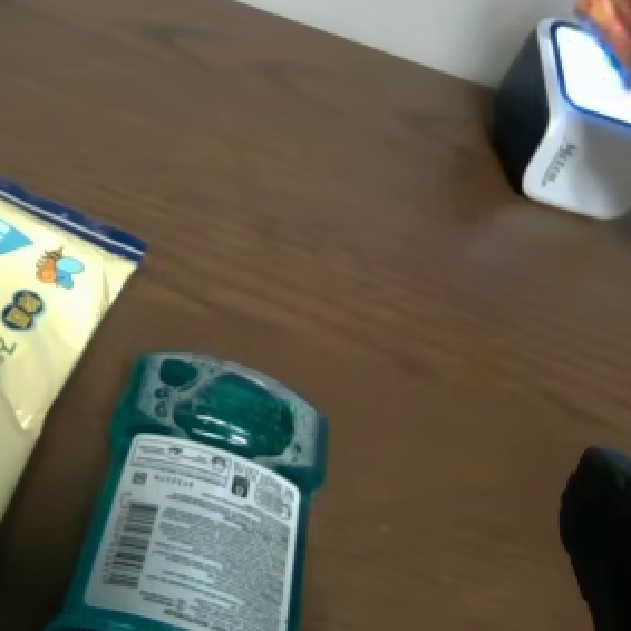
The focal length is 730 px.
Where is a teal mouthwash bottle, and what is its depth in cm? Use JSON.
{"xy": [192, 554], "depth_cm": 20.1}
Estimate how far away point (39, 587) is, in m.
0.219
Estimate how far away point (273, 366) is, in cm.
31.3
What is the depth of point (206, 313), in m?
0.325
